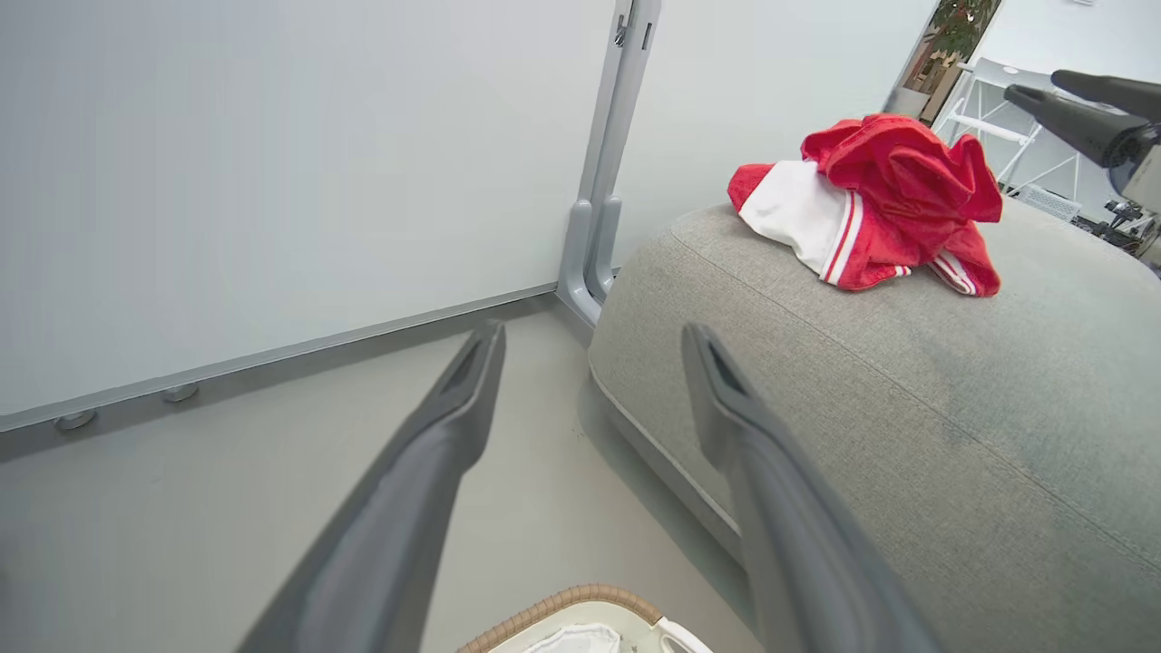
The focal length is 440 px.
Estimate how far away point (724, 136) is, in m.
0.818
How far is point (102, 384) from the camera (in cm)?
44.0
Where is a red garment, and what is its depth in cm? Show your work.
Position in the image: (921, 189)
Edge pixels: (861, 288), (870, 116)
Size in the image = sqrt((870 - 861)**2 + (288 - 116)**2) = 172 px
Actual size ~ 15.3 cm
Depth = focal length * actual size / size in the image = 440 * 15.3 / 172 = 39.1 cm
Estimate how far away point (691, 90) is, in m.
0.703
